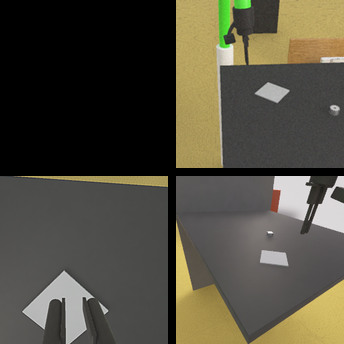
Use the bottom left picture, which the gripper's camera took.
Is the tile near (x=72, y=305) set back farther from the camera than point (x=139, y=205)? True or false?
true

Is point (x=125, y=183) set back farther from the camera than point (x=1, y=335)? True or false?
true

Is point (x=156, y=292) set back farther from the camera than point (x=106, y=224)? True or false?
true

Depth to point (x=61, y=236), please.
around 235 millimetres

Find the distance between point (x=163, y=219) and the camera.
around 243 millimetres

